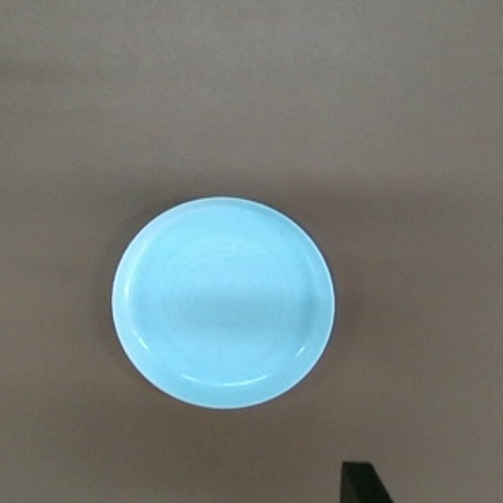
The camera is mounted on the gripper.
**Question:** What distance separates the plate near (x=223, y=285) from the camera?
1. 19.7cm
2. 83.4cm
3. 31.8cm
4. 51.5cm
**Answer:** 4. 51.5cm

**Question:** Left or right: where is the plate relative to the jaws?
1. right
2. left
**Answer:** 1. right

